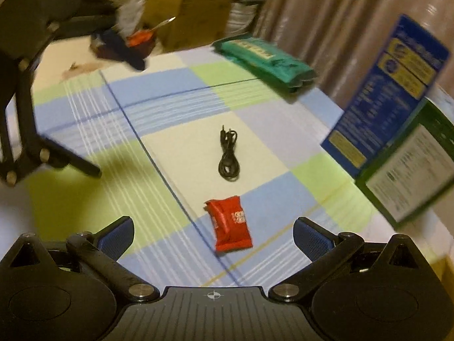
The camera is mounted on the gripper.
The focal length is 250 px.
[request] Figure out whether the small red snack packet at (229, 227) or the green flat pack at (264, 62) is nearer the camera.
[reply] The small red snack packet
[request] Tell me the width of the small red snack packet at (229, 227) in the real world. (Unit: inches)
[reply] About 1.5 in
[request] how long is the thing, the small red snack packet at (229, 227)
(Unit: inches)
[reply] About 2.4 in
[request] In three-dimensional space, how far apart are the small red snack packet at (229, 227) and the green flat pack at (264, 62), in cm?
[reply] About 37.1 cm
